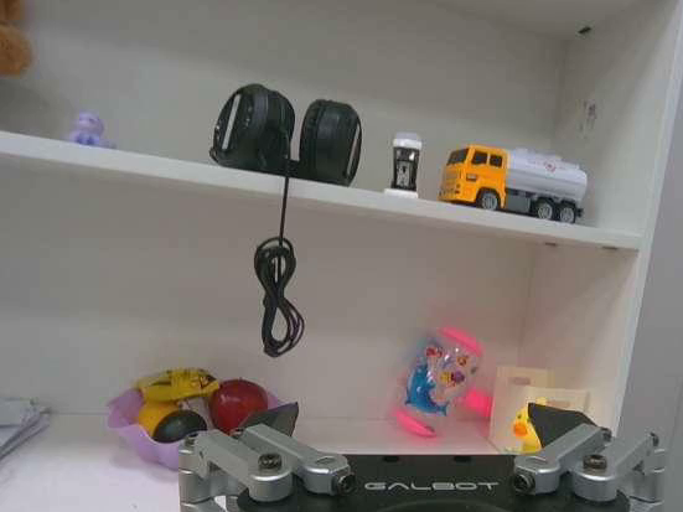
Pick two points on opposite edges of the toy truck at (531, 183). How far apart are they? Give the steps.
Real size ≈ 19.7 cm
Edge pixels: (445, 169), (584, 192)
Size in pixels = sqrt((584 - 445)^2 + (192 - 169)^2) = 141 px
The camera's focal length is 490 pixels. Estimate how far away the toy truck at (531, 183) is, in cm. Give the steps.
Distance from the camera = focal length * real size / size in pixels = 490 * 19.7 / 141 = 68.5 cm
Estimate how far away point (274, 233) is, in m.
0.72
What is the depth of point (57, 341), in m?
0.66
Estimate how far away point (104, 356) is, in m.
0.68
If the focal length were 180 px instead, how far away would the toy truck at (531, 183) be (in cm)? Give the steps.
Distance from the camera = focal length * real size / size in pixels = 180 * 19.7 / 141 = 25.1 cm
